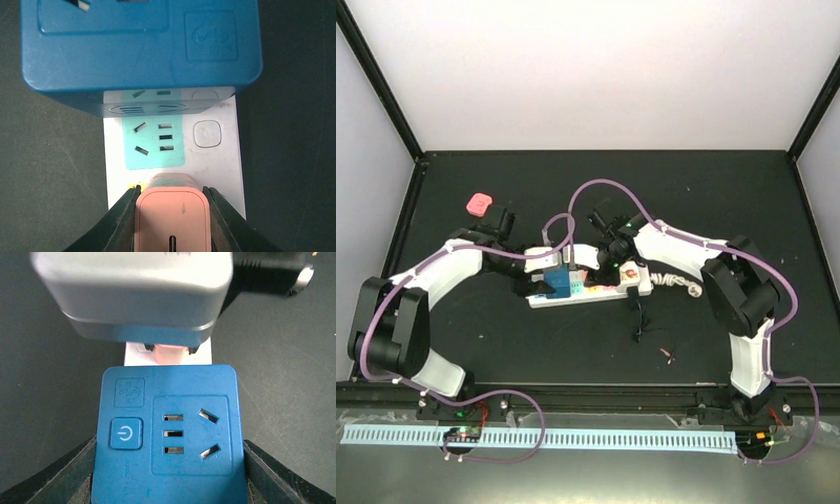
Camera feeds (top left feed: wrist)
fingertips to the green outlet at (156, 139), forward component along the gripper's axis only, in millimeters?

Roughly 31 mm.

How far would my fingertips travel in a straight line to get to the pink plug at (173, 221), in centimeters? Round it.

The fingertips are 2 cm from the pink plug at (173, 221).

